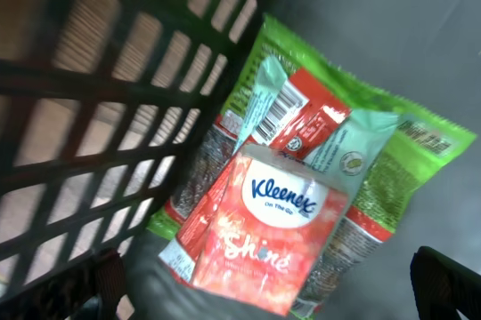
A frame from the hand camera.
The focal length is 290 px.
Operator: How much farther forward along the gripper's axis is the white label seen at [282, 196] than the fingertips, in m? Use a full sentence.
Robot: The forward offset of the white label seen at [282, 196] from the gripper's fingertips along the gripper's axis is 0.036 m.
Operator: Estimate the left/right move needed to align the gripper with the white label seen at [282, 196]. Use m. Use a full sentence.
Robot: I need to move sideways to line up with the white label seen at [282, 196], and the move is 0.007 m right.
